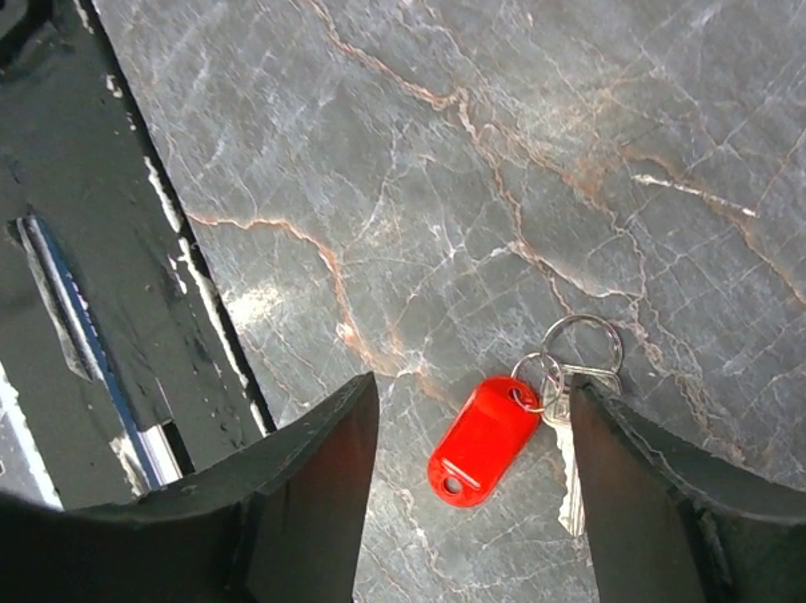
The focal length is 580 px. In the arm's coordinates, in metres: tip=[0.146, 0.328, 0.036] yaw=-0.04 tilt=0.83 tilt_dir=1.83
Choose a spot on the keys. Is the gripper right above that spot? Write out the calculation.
Keys: pixel (482, 441)
Going straight down, the gripper lands at: (503, 366)
Gap right in the image ≈ -0.005 m
Gap up in the image ≈ -0.023 m
Image right, in the arm's axes = (cos(yaw), sin(yaw)) = (cos(-0.04), sin(-0.04)) = (0.999, -0.040)
Image up, in the arm's axes = (-sin(yaw), cos(yaw)) = (0.040, 0.999)
Move = gap right × image right + gap up × image up = -0.005 × (0.999, -0.040) + (-0.023) × (0.040, 0.999) = (-0.006, -0.023) m
Goal = tip + move = (0.146, 0.328) + (-0.006, -0.023) = (0.140, 0.305) m
Length of the move = √((-0.006)² + (-0.023)²) = 0.024 m
Lined up (within 0.02 m)? 0.024 ≥ 0.02, so no
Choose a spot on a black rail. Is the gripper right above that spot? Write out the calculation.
Black rail: pixel (77, 266)
Going straight down, the gripper lands at: (503, 366)
Gap right in the image ≈ -0.175 m
Gap up in the image ≈ 0.031 m
Image right, in the arm's axes = (cos(yaw), sin(yaw)) = (cos(-0.04), sin(-0.04)) = (0.999, -0.040)
Image up, in the arm's axes = (-sin(yaw), cos(yaw)) = (0.040, 0.999)
Move = gap right × image right + gap up × image up = -0.175 × (0.999, -0.040) + 0.031 × (0.040, 0.999) = (-0.174, 0.038) m
Goal = tip + move = (0.146, 0.328) + (-0.174, 0.038) = (-0.028, 0.366) m
Length of the move = √((-0.174)² + 0.038²) = 0.178 m
Lined up (within 0.02 m)? 0.178 ≥ 0.02, so no
